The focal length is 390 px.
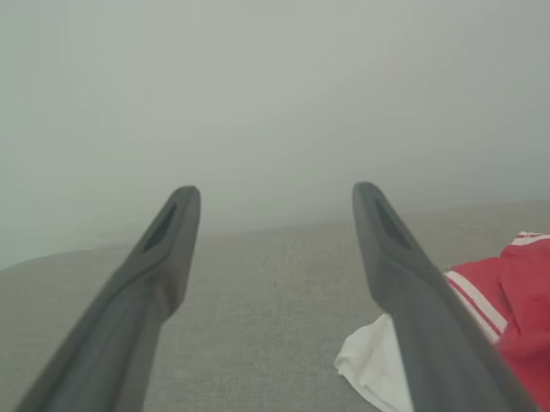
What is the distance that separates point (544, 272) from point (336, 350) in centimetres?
15.7

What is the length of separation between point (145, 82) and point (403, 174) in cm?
42.5

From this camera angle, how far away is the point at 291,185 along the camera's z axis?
640 mm

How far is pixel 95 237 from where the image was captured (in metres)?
0.709

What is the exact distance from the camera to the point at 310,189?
0.641 metres

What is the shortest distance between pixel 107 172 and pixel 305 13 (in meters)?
0.403

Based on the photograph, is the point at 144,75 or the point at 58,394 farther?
the point at 144,75

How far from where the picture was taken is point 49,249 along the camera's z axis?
727mm

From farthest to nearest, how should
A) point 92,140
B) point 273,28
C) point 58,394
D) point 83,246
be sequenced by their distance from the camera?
point 83,246, point 92,140, point 273,28, point 58,394

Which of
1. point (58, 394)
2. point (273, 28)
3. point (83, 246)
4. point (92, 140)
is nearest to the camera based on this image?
point (58, 394)

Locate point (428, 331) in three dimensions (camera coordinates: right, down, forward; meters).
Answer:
(0.026, 0.021, 0.066)

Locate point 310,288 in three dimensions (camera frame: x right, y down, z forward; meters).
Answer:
(0.031, 0.072, 0.350)

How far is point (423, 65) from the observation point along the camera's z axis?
0.536 meters

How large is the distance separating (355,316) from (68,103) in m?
0.529

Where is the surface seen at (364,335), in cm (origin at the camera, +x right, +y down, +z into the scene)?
(6.4, 9.3, 28.6)

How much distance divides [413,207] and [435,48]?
0.257m

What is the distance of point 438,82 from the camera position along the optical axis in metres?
0.548

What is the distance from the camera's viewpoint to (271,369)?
279 millimetres

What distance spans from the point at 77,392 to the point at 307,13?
54.3cm

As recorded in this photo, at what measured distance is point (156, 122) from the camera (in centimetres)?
59.9

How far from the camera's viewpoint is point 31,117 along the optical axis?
1.976 feet

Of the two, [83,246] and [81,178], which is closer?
[81,178]

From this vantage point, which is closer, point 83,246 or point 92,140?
point 92,140
